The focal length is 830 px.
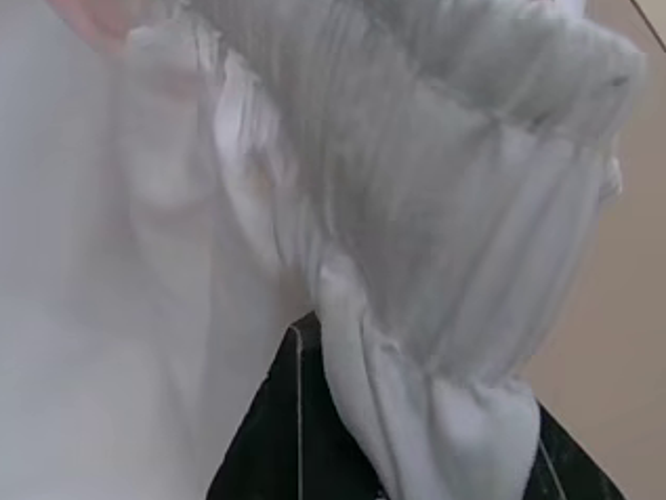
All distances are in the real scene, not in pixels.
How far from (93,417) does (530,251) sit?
0.542ft

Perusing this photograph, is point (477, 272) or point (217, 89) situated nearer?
point (477, 272)

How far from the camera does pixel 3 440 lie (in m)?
0.194

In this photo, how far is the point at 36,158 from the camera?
228 mm

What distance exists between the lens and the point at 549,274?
0.061 metres

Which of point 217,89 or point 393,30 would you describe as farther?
point 217,89

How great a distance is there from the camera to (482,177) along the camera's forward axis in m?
0.059

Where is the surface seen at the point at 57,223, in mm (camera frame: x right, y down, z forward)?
(-73, -7, 221)

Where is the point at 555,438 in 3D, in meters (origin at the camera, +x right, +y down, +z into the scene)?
(0.017, 0.015, 0.064)

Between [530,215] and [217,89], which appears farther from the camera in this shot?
[217,89]

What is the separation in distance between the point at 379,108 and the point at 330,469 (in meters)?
0.028

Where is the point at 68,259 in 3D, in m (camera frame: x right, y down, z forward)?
(-0.069, 0.002, 0.217)

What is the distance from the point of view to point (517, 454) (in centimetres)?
6.1

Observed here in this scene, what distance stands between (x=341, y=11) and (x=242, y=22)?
0.066ft

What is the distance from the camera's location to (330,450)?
0.062 metres

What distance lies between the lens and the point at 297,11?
0.077 m

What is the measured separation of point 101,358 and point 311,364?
0.153 m

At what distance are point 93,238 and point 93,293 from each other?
0.016 m

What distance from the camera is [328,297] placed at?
0.229ft

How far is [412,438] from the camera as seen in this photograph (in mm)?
61
